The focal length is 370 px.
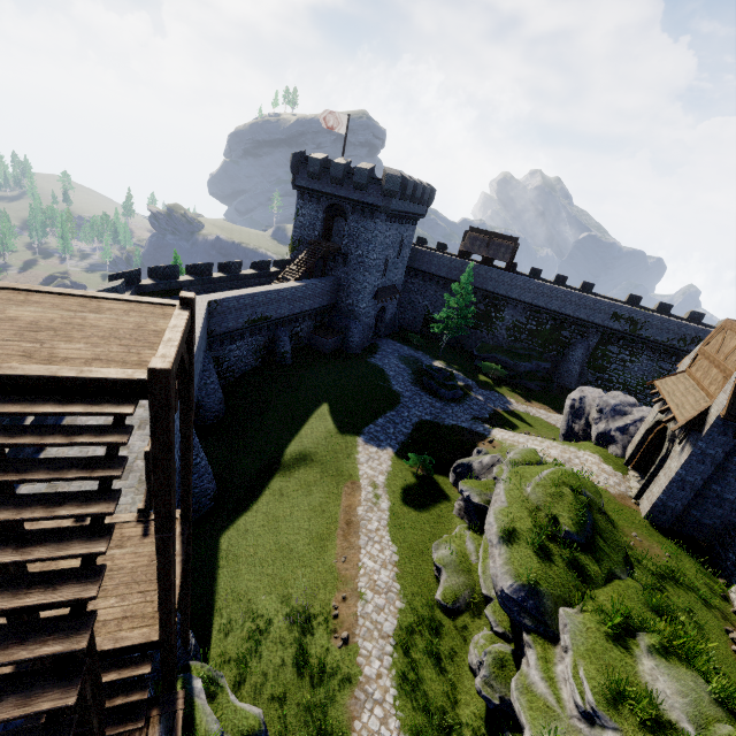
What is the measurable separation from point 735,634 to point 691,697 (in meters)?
5.74

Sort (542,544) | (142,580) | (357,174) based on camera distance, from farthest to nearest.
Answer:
(357,174)
(542,544)
(142,580)

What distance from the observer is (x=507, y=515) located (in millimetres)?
14891

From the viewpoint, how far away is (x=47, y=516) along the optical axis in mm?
3670

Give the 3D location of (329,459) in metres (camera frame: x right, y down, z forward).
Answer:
(-2.44, 5.80, 23.33)

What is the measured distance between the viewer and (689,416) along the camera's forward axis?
618 inches

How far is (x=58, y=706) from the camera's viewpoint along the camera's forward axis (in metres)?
3.02

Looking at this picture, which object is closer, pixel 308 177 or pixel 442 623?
pixel 442 623

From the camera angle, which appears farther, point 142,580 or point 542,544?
point 542,544

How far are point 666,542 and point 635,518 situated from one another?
134 centimetres

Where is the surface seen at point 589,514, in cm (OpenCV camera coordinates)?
(901, 597, 1498)

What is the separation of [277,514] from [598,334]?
38.9m

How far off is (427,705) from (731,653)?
1011 centimetres

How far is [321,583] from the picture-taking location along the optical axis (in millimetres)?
16250

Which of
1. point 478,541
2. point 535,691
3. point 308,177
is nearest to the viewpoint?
point 535,691

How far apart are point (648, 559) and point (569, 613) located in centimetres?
599

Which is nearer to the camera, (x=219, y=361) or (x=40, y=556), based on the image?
(x=40, y=556)

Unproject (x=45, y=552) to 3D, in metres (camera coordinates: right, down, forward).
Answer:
(-3.10, 1.77, 3.53)

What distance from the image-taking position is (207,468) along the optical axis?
63.6ft

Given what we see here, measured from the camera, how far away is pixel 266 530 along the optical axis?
1903 cm

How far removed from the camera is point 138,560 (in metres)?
8.46

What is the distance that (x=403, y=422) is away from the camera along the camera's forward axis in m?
27.8

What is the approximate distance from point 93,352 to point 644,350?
4780 centimetres
